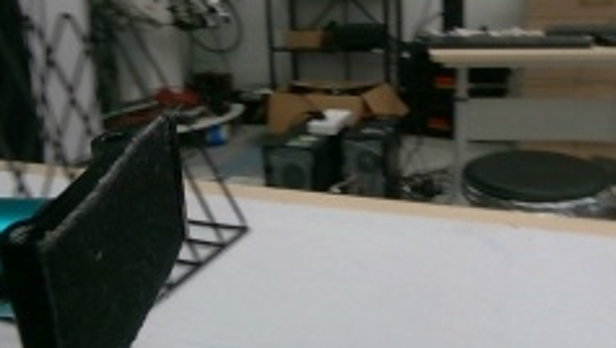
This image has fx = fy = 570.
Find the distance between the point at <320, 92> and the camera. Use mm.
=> The point at <320, 92> sits about 2940 millimetres away.
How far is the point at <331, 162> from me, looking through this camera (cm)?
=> Looks like 180.2 centimetres.
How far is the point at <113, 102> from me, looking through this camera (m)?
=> 3.197 metres.
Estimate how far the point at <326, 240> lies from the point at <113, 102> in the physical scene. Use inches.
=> 117.8 inches
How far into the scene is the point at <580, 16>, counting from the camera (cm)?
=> Estimated at 229.2 centimetres.
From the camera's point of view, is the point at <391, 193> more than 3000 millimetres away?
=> No.
